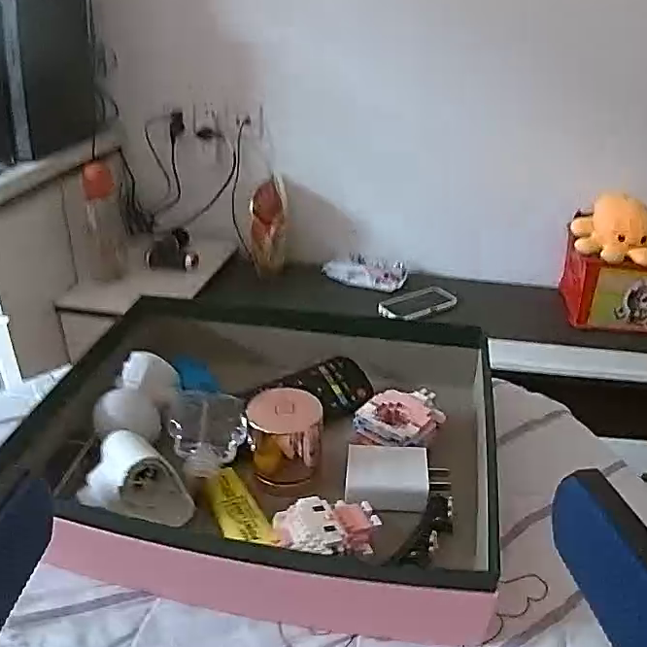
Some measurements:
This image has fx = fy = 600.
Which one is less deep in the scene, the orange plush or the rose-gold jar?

rose-gold jar

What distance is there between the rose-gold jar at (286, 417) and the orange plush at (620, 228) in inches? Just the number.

39

